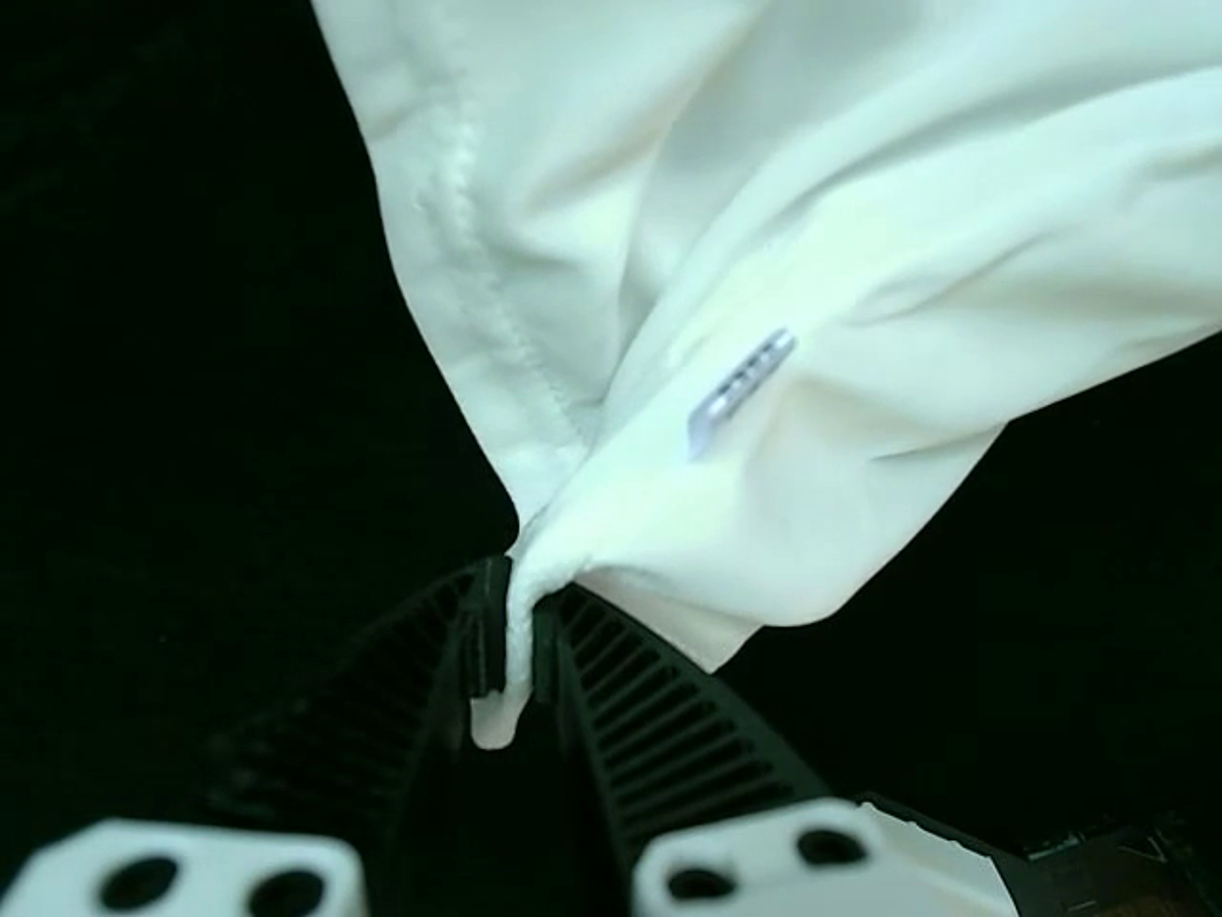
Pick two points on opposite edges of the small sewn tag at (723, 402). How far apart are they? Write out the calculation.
Physical span: about 2.3 cm
Opposite edges: (690, 442), (786, 330)
Span in pixels = sqrt((786 - 690)^2 + (442 - 330)^2) = 148 px
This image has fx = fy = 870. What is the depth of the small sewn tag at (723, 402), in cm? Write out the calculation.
Depth = focal length * physical span / span in pixels = 870 * 2.3 / 148 = 13.5 cm
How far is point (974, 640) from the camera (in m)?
0.193
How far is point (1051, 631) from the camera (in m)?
0.192
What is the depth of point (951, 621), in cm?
19.0
